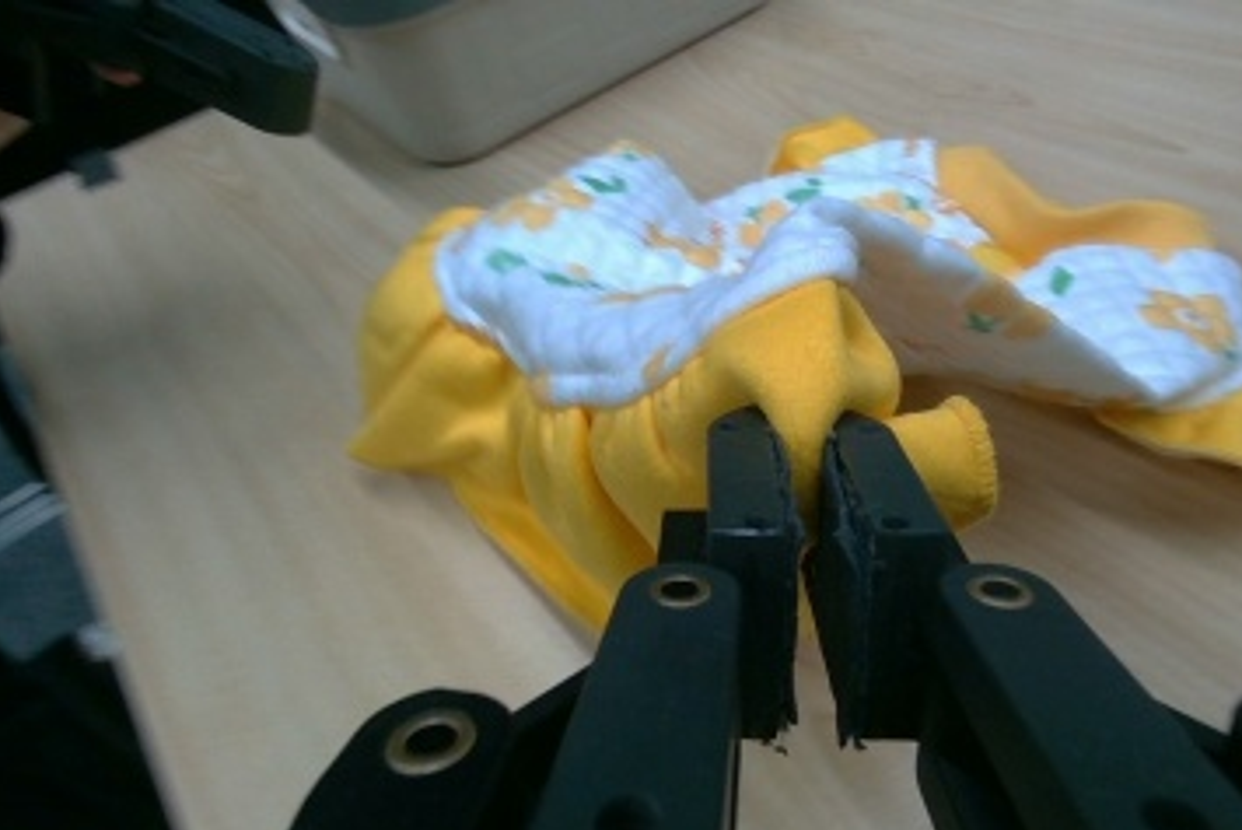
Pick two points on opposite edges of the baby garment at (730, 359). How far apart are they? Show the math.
Physical size: about 26.5 cm
Opposite edges: (361, 431), (1230, 263)
Size in the image = sqrt((1230 - 361)^2 + (431 - 263)^2) = 885 px
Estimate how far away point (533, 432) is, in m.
0.185
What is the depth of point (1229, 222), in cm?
28.2
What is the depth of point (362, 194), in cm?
38.5
